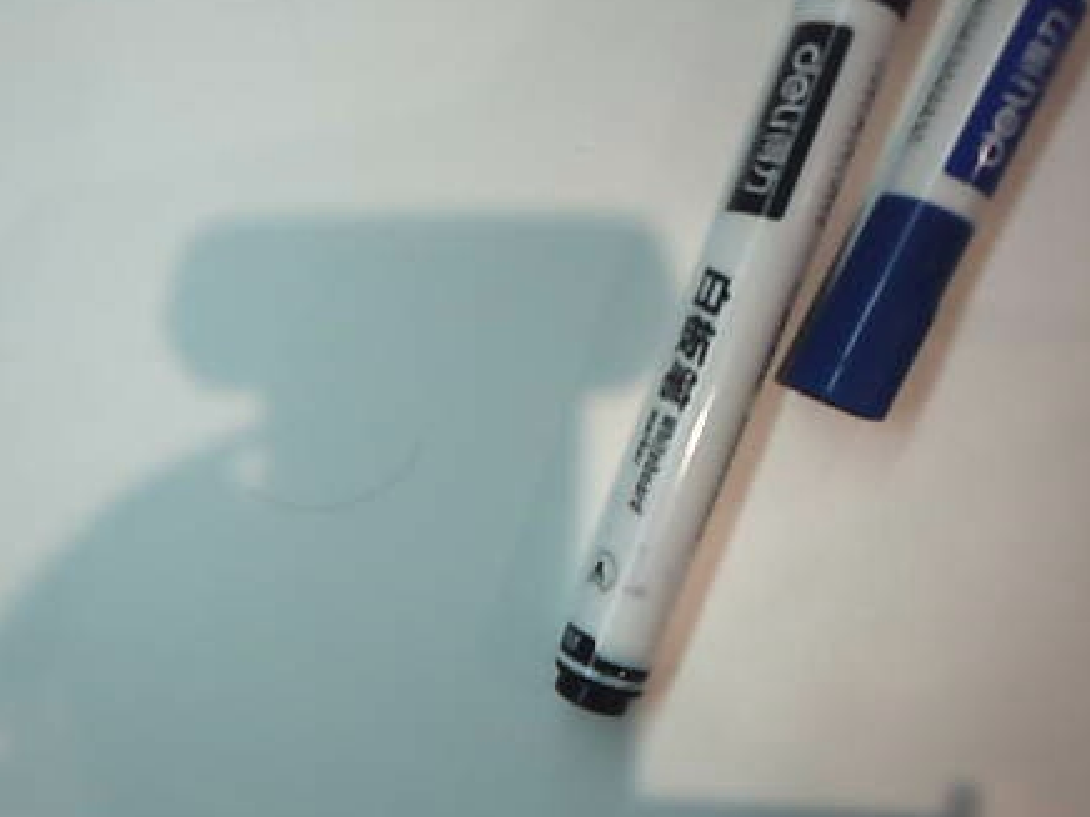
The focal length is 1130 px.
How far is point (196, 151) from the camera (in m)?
0.20
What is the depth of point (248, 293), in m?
0.20
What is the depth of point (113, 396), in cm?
20.6
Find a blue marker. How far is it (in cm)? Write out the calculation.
Position in the image: (853, 353)
Opposite edges: (896, 138), (997, 188)
Apparent span = √((997 − 896)² + (188 − 138)²) = 113 px
True span ≈ 1.6 cm
Depth = focal length × true span / apparent span = 1130 × 1.6 / 113 = 16.0 cm
